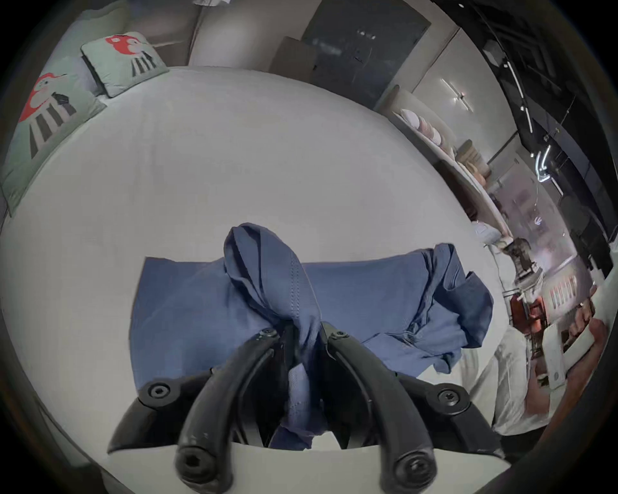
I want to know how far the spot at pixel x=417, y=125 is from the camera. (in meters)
~1.959 m

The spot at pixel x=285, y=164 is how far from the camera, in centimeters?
~26.0 cm

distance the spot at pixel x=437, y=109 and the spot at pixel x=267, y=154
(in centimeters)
~379.1 cm

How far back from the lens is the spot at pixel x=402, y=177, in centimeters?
~43.3 cm

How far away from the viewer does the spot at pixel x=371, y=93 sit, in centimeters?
~205.8 cm

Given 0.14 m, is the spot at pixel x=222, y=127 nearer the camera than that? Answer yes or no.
no

